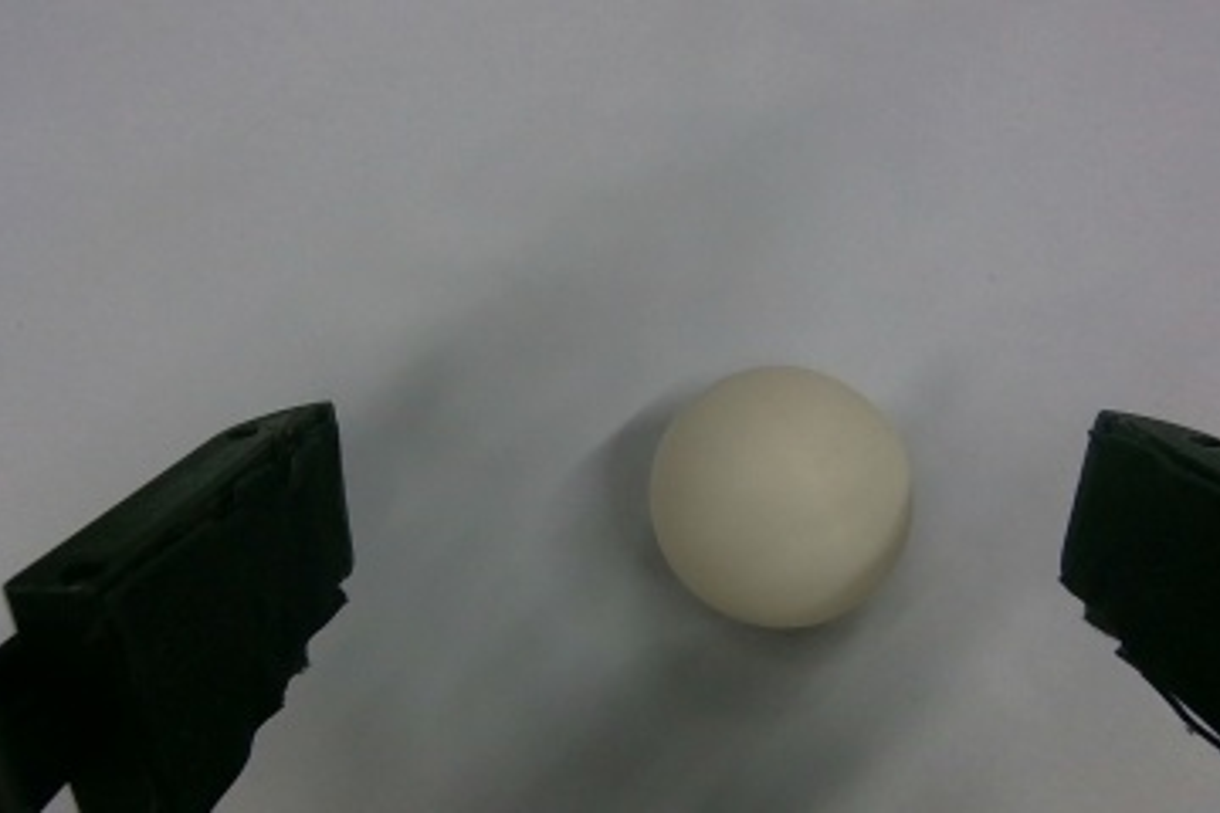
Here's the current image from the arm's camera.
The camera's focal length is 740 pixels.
Set the gripper width for the ball: how wide is it? Round it. 4 centimetres
Estimate the camera's range to the ball. Round it. 10 centimetres
